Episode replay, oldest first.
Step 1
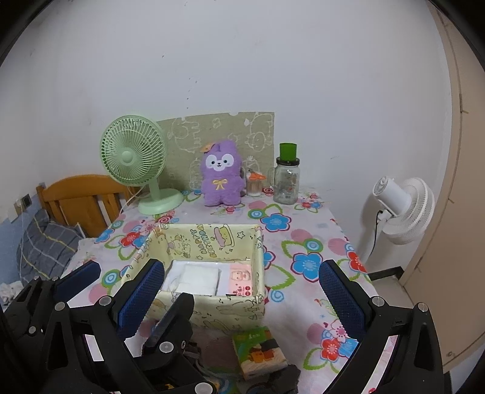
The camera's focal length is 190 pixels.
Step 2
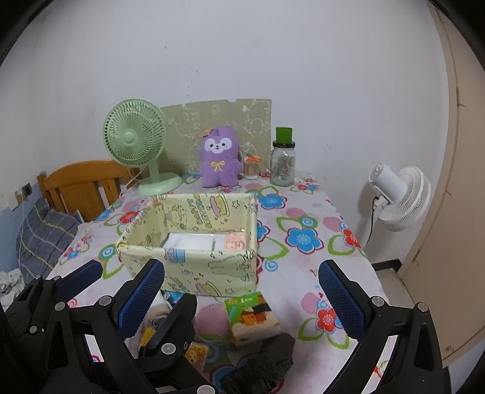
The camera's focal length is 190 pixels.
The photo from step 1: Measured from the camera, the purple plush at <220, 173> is 567 millimeters away.
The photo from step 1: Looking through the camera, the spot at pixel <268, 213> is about 535 millimeters away.
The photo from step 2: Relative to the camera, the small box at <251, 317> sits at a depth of 190 millimeters.
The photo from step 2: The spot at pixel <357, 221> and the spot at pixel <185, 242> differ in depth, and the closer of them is the spot at pixel <185, 242>.
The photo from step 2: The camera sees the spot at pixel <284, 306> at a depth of 239 millimeters.
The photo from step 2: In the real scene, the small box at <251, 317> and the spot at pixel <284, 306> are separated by 72 millimeters, point to point.
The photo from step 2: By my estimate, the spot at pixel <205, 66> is 520 millimeters from the camera.
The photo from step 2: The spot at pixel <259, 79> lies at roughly 543 millimeters from the camera.
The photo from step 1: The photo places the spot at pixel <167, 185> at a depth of 716 millimeters.
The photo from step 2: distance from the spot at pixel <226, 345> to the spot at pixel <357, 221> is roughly 884 millimeters
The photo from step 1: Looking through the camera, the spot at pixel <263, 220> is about 505 millimeters away.
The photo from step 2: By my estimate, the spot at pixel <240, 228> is 358 millimeters from the camera.
